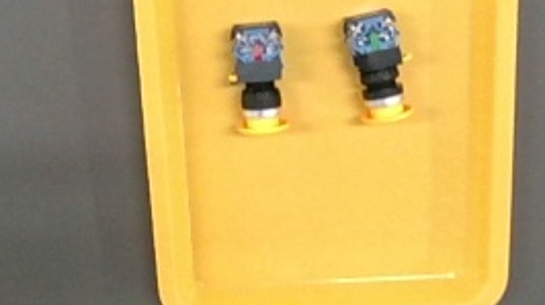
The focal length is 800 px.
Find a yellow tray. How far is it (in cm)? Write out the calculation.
Position in the image: (337, 220)
Edges: (145, 113), (513, 93)
Apparent span = √((513 − 145)² + (113 − 93)²) = 369 px
True span ≈ 26.5 cm
Distance from the camera = focal length × true span / apparent span = 800 × 26.5 / 369 = 57.5 cm
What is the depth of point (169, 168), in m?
0.589
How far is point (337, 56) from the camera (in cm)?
58.9
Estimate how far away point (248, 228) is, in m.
0.625
